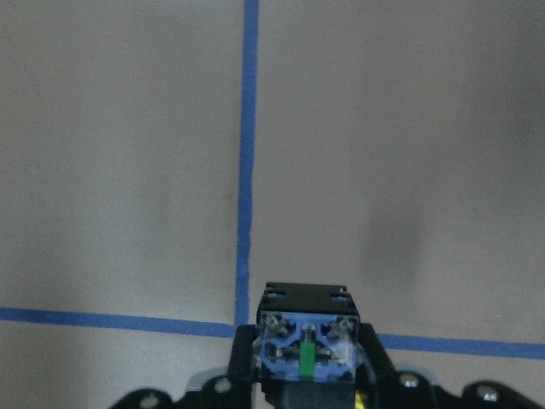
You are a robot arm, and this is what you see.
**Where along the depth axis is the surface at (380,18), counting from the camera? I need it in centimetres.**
around 24.9 cm

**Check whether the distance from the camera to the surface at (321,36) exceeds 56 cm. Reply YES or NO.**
NO

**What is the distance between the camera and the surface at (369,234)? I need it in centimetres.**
around 25.8 cm

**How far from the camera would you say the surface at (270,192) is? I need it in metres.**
around 0.262 m

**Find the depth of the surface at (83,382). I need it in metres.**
around 0.281 m

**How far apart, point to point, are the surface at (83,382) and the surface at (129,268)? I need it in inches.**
around 3.5 in

